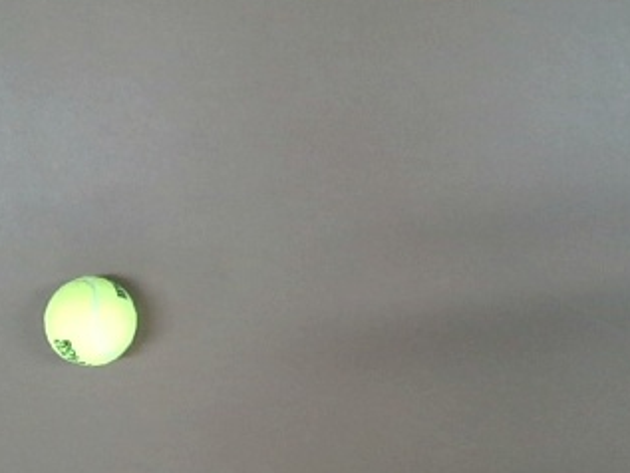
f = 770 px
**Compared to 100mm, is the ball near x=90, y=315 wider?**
no

